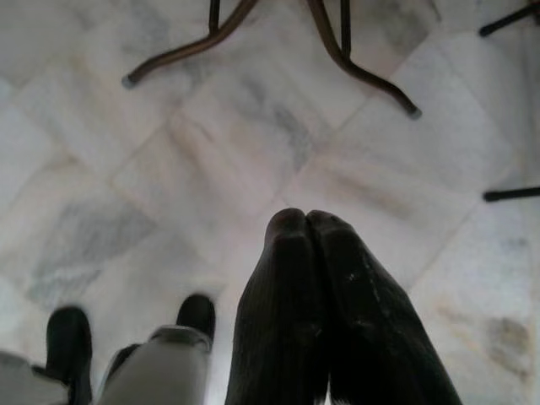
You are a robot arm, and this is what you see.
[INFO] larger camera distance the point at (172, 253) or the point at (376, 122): the point at (376, 122)
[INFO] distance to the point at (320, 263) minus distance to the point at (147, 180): -0.61m
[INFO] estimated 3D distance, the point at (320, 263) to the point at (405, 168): 0.73m
